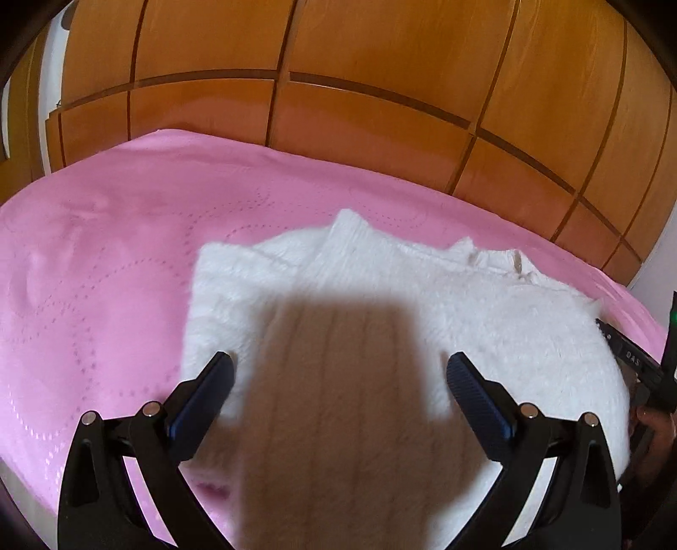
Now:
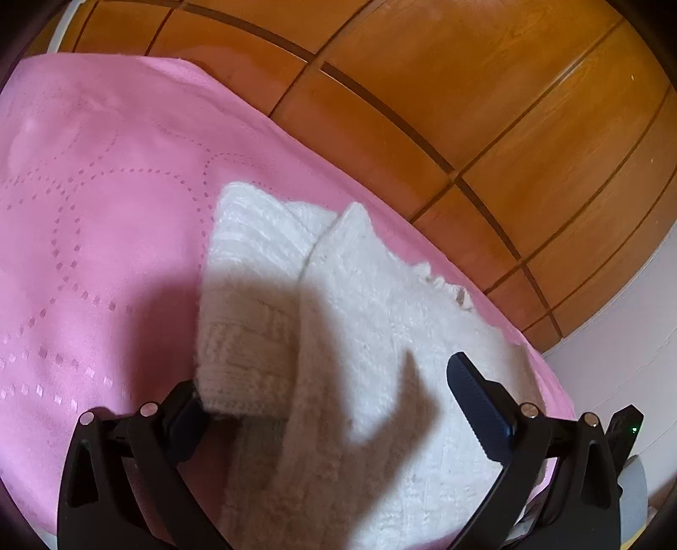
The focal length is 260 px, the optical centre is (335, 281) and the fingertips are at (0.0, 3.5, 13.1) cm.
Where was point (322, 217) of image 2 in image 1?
[312, 240]
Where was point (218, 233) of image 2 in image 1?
[189, 312]
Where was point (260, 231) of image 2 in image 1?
[227, 294]
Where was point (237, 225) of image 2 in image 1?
[203, 297]
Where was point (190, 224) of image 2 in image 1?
[174, 303]
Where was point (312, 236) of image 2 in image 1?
[295, 270]
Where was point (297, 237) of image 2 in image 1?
[275, 279]
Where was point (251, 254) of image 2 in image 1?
[217, 330]
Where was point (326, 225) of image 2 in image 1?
[313, 250]
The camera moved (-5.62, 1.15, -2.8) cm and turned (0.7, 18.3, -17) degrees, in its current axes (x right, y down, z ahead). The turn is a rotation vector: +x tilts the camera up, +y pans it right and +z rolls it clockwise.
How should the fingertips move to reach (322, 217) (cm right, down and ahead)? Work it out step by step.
In image 1: (312, 240)
Lens distortion: small
With the camera's turn undone = (312, 240) rotated by (-0.7, -18.3, 17) degrees = (238, 222)
Shift in x = 238 - 322 = -84 px
Pixels from centre = 238 - 335 = -97 px
Depth = (focal length * move right - pixels from centre * move ahead) / shift = (260 * (-5.62) - (-97) * (-2.8)) / (-84) = (-1461.2 - 271.6) / (-84) = -1732.8 / (-84) = 20.6 cm
Right of the camera = (x - centre x) * depth / focal length = (322 - 335) * 20.6 / 260 = -1.0 cm
Down from the camera = (y - centre y) * depth / focal length = (217 - 281) * 20.6 / 260 = -5.1 cm
Offset = (right, down, depth) - fingertips = (-1.0, -5.1, 20.6) - (0.0, 3.5, 13.1) = (-1.0, -8.6, 7.5) cm
If I closed now, would that point be between the fingertips? no
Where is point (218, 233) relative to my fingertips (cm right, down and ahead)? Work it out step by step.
In image 1: (189, 312)
Lens distortion: too large to triangulate
Depth ~ 12.6 cm
Right of the camera ~ -6.2 cm
Down from the camera ~ -2.5 cm
Offset = (right, down, depth) - fingertips = (-6.2, -2.5, 12.6) - (0.0, 3.5, 13.1) = (-6.2, -6.0, -0.5) cm
If I closed now, would that point be between the fingertips? no
